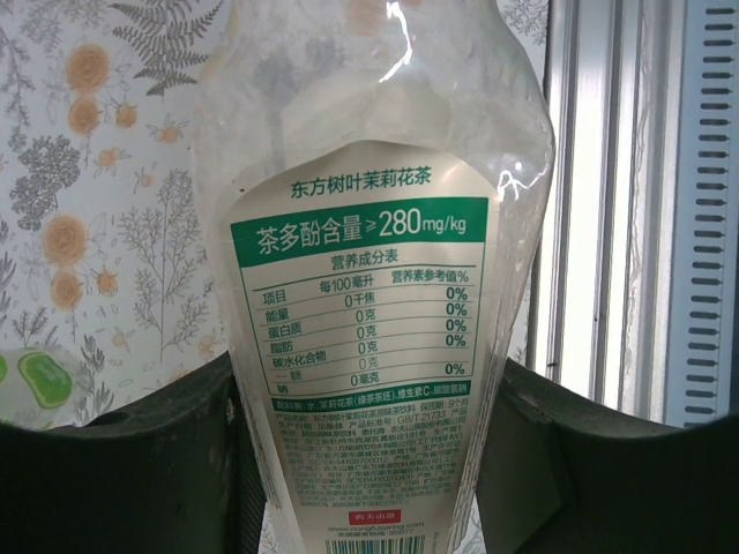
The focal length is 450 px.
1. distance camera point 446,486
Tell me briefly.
In camera coordinates, point 446,486 has a depth of 3.9 in.
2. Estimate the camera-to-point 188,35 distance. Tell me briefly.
The depth of point 188,35 is 14.5 in.
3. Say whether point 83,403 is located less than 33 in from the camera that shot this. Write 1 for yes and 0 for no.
1
